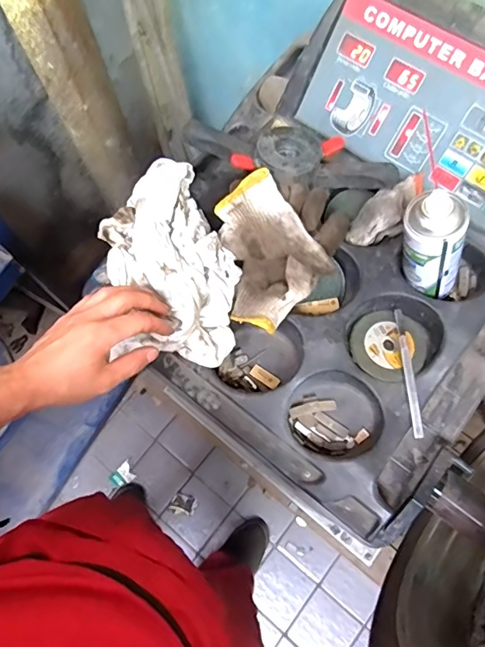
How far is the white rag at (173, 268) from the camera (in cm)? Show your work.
Edges: (167, 158), (188, 360)
Physical span ≈ 25.3 cm
Span in pixels = √((188 - 167)² + (360 - 158)²) = 203 px
Focal length ≈ 470 px
Distance = focal length · physical span / span in pixels = 470 · 25.3 / 203 = 58.6 cm
